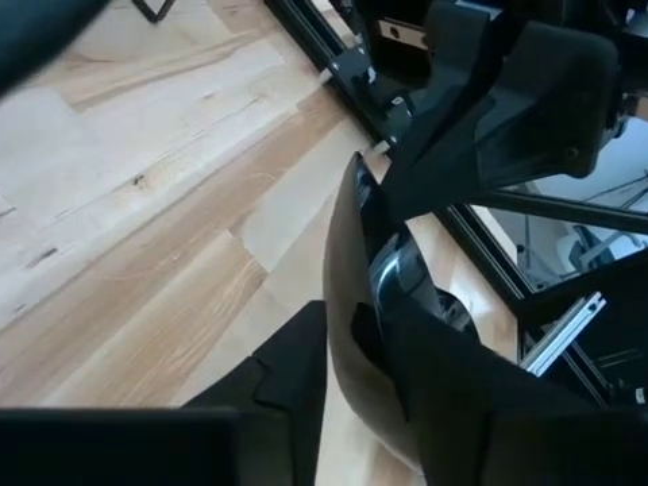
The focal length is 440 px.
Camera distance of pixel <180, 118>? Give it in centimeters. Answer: around 32.0 centimetres
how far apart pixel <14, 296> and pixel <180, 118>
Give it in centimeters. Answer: around 17.5 centimetres
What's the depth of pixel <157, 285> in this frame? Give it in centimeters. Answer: around 24.5 centimetres
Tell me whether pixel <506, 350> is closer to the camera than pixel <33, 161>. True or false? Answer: false
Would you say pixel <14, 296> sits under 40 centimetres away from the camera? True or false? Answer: true
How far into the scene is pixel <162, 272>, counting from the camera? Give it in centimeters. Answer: around 25.1 centimetres
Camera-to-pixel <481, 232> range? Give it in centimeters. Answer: around 60.6 centimetres
